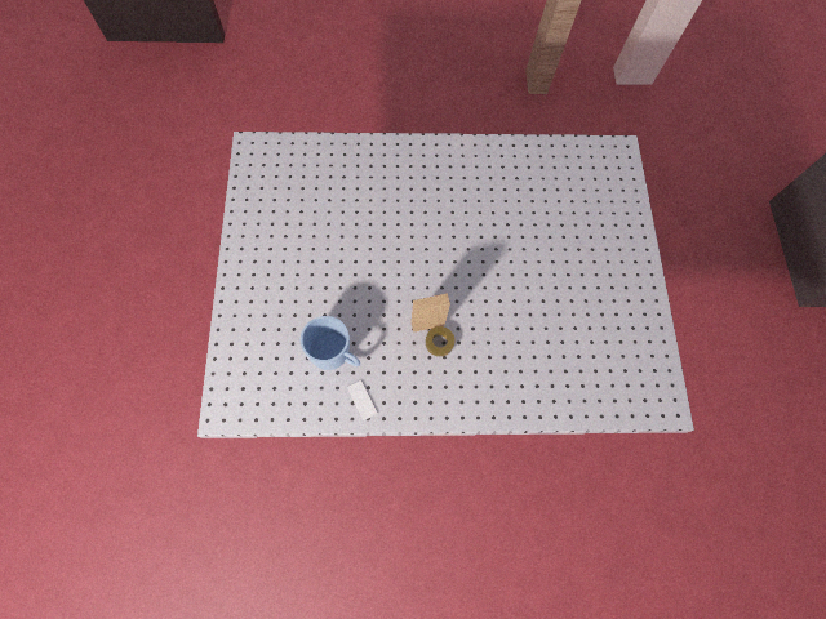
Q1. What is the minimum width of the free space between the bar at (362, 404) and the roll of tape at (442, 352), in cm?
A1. 15.0

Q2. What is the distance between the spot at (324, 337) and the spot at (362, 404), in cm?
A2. 16.0

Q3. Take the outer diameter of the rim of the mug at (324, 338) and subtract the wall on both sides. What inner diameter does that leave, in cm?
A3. 8.4

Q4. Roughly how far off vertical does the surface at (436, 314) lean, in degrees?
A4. 0

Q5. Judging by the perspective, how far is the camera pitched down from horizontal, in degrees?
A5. 69

